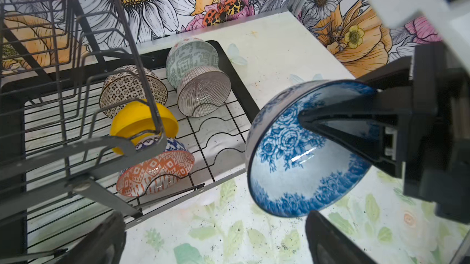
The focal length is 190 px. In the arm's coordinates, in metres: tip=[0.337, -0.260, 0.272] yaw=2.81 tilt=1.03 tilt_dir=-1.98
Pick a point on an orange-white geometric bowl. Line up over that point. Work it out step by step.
Orange-white geometric bowl: at (156, 175)
Spot straight below the gripper: (192, 235)
Offset right in the picture: about -0.071 m
Offset up in the picture: about 0.087 m
Picture right, in the arm's axes = (cos(yaw), sin(yaw)) = (cos(2.81), sin(2.81)) = (-0.946, 0.326)
Picture up, in the arm's axes = (-sin(yaw), cos(yaw)) = (-0.326, -0.946)
Move = offset right * picture right + offset up * picture up = -0.071 * (-0.946, 0.326) + 0.087 * (-0.326, -0.946) = (0.039, -0.105) m
New position = tip + move = (0.337, -0.260) + (0.039, -0.105) = (0.376, -0.365) m
Length of the move = sqrt(0.039^2 + (-0.105)^2) = 0.112 m
Lined up before the move (within 0.02 m)? 0.112 >= 0.02, so no
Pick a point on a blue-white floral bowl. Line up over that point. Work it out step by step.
Blue-white floral bowl: at (302, 157)
Spot straight below the gripper: (192, 235)
Offset right in the picture: about 0.102 m
Offset up in the picture: about 0.061 m
Picture right, in the arm's axes = (cos(yaw), sin(yaw)) = (cos(2.81), sin(2.81)) = (-0.946, 0.326)
Picture up, in the arm's axes = (-sin(yaw), cos(yaw)) = (-0.326, -0.946)
Move = offset right * picture right + offset up * picture up = 0.102 * (-0.946, 0.326) + 0.061 * (-0.326, -0.946) = (-0.116, -0.024) m
New position = tip + move = (0.337, -0.260) + (-0.116, -0.024) = (0.221, -0.284) m
Length of the move = sqrt((-0.116)^2 + (-0.024)^2) = 0.118 m
Lined up before the move (within 0.02 m)? 0.118 >= 0.02, so no
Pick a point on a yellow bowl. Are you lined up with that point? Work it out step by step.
Yellow bowl: at (141, 120)
Spot straight below the gripper: (192, 235)
Offset right in the picture: about -0.091 m
Offset up in the picture: about 0.137 m
Picture right, in the arm's axes = (cos(yaw), sin(yaw)) = (cos(2.81), sin(2.81)) = (-0.946, 0.326)
Picture up, in the arm's axes = (-sin(yaw), cos(yaw)) = (-0.326, -0.946)
Move = offset right * picture right + offset up * picture up = -0.091 * (-0.946, 0.326) + 0.137 * (-0.326, -0.946) = (0.041, -0.159) m
New position = tip + move = (0.337, -0.260) + (0.041, -0.159) = (0.378, -0.419) m
Length of the move = sqrt(0.041^2 + (-0.159)^2) = 0.164 m
Lined up (within 0.02 m)? 0.164 >= 0.02, so no
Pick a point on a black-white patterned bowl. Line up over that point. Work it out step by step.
Black-white patterned bowl: at (130, 89)
Spot straight below the gripper: (192, 235)
Offset right in the picture: about -0.120 m
Offset up in the picture: about 0.196 m
Picture right, in the arm's axes = (cos(yaw), sin(yaw)) = (cos(2.81), sin(2.81)) = (-0.946, 0.326)
Picture up, in the arm's axes = (-sin(yaw), cos(yaw)) = (-0.326, -0.946)
Move = offset right * picture right + offset up * picture up = -0.120 * (-0.946, 0.326) + 0.196 * (-0.326, -0.946) = (0.050, -0.225) m
New position = tip + move = (0.337, -0.260) + (0.050, -0.225) = (0.387, -0.485) m
Length of the move = sqrt(0.050^2 + (-0.225)^2) = 0.230 m
Lined up before the move (within 0.02 m)? 0.230 >= 0.02, so no
